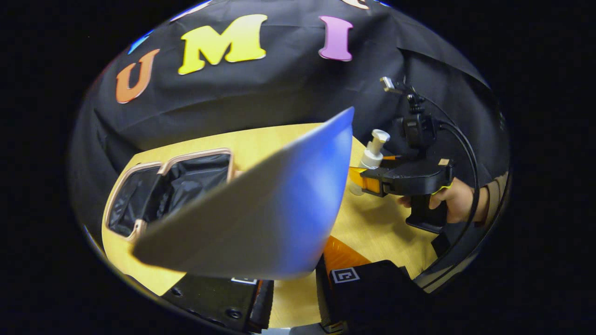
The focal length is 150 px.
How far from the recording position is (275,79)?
18.55 inches

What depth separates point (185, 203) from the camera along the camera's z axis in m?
0.283

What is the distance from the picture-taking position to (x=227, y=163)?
0.376m

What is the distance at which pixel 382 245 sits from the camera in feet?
0.828

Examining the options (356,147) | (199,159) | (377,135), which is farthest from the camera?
(356,147)

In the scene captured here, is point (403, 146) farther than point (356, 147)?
Yes

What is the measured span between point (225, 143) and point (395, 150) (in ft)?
2.789

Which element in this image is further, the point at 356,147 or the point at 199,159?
the point at 356,147

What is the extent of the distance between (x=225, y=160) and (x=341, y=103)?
0.572 metres

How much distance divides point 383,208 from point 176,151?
783 mm

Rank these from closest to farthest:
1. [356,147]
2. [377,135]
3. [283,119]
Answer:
[377,135]
[356,147]
[283,119]

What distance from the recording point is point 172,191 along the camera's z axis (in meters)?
0.289

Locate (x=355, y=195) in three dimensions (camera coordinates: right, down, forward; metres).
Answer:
(0.153, 0.077, 0.358)

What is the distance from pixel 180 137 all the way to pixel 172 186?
0.350 m

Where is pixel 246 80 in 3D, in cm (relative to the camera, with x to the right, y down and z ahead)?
(-19.4, -38.1, 44.0)

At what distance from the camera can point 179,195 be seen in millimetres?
295

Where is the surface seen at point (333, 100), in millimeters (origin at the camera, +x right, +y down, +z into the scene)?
(167, -359, 595)

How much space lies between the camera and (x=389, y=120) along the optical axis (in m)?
0.660

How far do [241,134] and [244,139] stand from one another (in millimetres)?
56

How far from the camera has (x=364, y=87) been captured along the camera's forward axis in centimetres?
56.0

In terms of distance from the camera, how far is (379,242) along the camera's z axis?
258mm

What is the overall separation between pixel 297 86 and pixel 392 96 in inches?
20.17

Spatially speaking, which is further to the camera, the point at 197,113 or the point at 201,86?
the point at 197,113
